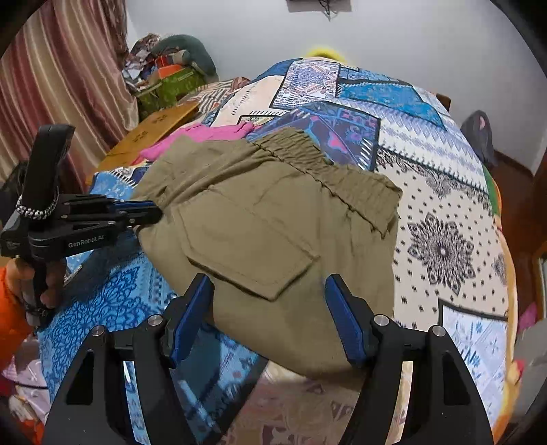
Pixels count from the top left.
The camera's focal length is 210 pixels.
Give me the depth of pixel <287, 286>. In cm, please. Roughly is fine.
12 cm

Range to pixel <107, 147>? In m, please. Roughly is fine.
1.26 m

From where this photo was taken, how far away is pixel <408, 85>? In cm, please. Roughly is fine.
40 cm

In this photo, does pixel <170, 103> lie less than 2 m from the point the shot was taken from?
yes

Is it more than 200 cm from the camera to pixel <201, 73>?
no

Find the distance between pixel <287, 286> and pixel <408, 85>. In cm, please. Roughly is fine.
66 cm

